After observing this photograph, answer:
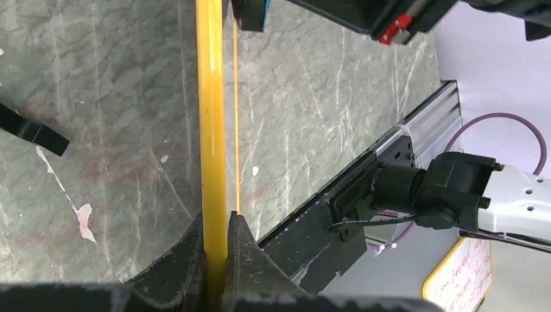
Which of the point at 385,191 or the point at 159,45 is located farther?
the point at 385,191

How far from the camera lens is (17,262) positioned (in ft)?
0.806

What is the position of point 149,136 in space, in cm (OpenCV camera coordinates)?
(-10.7, -1.6, 31.0)

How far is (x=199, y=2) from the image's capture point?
0.090 metres

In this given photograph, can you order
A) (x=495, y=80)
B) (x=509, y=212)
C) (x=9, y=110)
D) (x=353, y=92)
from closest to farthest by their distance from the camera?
(x=9, y=110) < (x=509, y=212) < (x=353, y=92) < (x=495, y=80)

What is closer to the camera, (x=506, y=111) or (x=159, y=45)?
(x=159, y=45)

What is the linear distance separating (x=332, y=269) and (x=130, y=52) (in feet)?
1.186

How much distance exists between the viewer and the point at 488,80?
2.215 feet

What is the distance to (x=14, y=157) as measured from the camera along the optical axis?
24.1cm

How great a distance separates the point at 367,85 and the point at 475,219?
213 mm

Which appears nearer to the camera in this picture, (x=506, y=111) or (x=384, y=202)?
(x=384, y=202)

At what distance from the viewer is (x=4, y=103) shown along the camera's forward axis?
236 mm

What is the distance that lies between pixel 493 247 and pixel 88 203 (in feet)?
3.142

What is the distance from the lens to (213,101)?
0.302 ft

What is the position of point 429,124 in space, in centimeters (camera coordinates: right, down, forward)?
(25.6, -5.2, 65.2)

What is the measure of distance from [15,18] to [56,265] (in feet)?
0.583

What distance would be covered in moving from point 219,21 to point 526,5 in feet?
0.621

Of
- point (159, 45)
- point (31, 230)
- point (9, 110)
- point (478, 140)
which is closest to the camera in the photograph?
point (9, 110)

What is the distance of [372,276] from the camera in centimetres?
57.0

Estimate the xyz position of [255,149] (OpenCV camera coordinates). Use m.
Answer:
(-0.022, -0.006, 0.392)

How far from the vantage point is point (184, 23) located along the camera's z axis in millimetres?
326

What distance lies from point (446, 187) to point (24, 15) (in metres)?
0.437

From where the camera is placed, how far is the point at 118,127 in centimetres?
29.1
